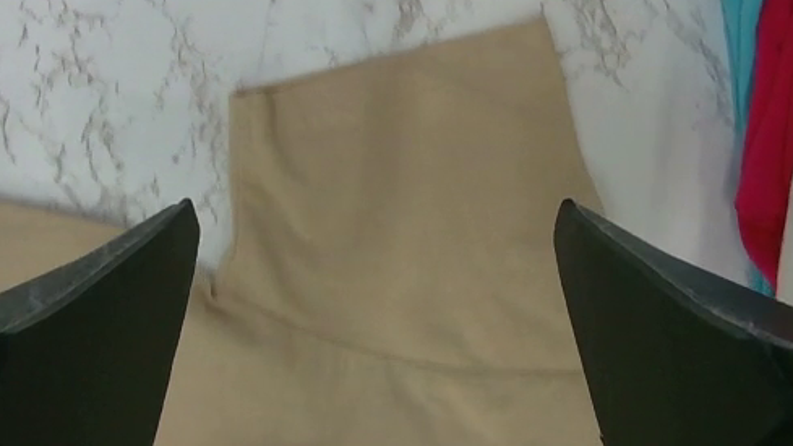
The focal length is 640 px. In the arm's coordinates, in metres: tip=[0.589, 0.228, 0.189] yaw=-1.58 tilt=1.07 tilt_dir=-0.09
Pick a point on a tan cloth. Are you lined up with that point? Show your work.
Tan cloth: pixel (377, 365)
Going straight down, the gripper lands at: (333, 242)
Offset right in the picture ≈ 0.023 m
Offset up in the picture ≈ -0.060 m
Picture right, in the arm's axes = (cos(yaw), sin(yaw)) = (cos(-1.58), sin(-1.58)) = (-0.009, -1.000)
Picture up, in the arm's axes = (-sin(yaw), cos(yaw)) = (1.000, -0.009)
Move = offset right * picture right + offset up * picture up = 0.023 * (-0.009, -1.000) + (-0.060) * (1.000, -0.009) = (-0.060, -0.022) m
Goal = tip + move = (0.589, 0.228) + (-0.060, -0.022) = (0.529, 0.206) m
Distance to move = sqrt((-0.060)^2 + (-0.022)^2) = 0.064 m
Lined up (within 0.02 m)? 0.064 >= 0.02, so no
